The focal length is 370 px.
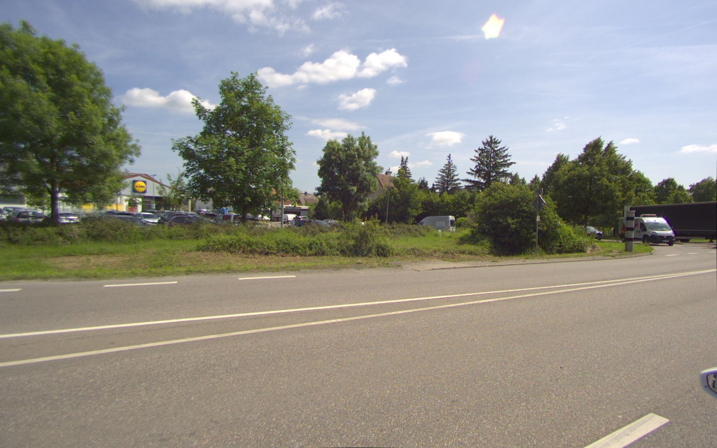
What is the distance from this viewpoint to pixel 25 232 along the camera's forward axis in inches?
507

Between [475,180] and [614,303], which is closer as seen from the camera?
[614,303]

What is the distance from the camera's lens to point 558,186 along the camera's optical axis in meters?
36.0

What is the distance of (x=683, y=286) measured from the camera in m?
9.26

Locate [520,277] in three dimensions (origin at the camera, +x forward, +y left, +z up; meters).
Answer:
(10.52, -4.56, -1.39)

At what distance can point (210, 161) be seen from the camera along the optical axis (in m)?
19.5

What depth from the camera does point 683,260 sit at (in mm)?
16107

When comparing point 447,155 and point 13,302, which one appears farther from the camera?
point 447,155

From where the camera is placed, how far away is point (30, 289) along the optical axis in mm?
7617

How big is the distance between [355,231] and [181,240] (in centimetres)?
796

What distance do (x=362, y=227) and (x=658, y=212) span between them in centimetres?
3965

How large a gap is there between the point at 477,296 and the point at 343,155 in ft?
72.1

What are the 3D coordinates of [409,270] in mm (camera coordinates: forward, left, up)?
(11469, -1514, -1306)

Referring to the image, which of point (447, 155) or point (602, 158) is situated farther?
point (447, 155)

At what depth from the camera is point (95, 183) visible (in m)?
15.7

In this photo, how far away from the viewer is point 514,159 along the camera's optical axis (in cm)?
6830

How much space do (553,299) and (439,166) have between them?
71.1 meters

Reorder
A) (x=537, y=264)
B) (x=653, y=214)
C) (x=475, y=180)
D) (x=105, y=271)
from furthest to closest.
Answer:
(x=475, y=180) → (x=653, y=214) → (x=537, y=264) → (x=105, y=271)

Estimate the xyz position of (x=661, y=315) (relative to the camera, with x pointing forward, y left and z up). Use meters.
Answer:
(6.26, -5.12, -1.45)

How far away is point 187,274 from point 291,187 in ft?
46.5

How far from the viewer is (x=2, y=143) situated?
1228 cm

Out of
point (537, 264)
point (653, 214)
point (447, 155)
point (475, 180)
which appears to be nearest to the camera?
point (537, 264)

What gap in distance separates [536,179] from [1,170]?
2098 inches
